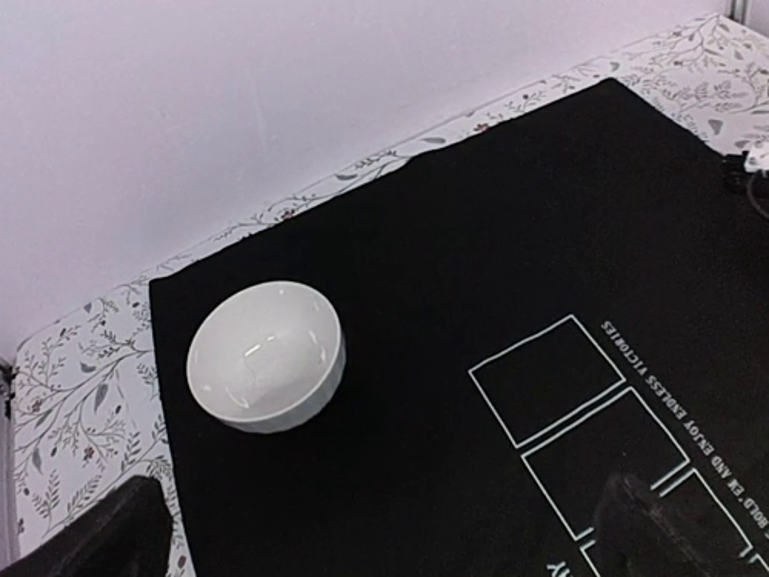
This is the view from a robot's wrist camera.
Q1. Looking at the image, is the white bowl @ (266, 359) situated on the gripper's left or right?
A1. My answer: left.

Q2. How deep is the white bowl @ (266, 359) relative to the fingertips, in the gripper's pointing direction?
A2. Close to 0.260m.

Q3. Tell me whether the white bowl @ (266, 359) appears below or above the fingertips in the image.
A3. In the image, the white bowl @ (266, 359) is above the fingertips.

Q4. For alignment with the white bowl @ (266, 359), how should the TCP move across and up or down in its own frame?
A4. Move the gripper 0.089m left and 0.166m down.

